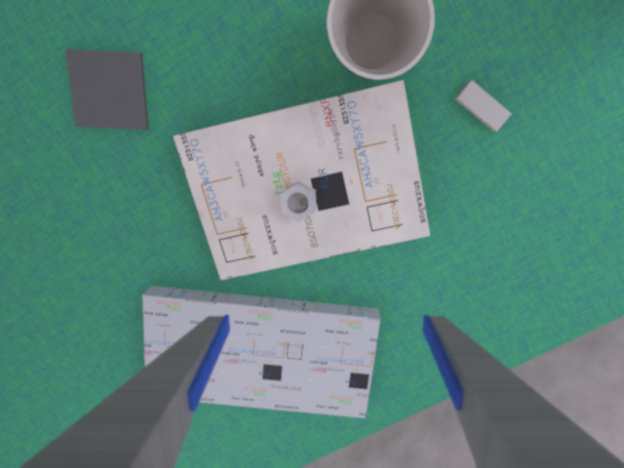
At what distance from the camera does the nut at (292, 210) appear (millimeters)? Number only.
402

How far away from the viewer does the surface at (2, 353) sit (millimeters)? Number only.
512

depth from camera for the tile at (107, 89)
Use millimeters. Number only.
410

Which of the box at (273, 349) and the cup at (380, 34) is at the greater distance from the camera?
box

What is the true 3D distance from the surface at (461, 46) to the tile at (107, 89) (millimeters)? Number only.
340

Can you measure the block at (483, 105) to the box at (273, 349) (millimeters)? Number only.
331

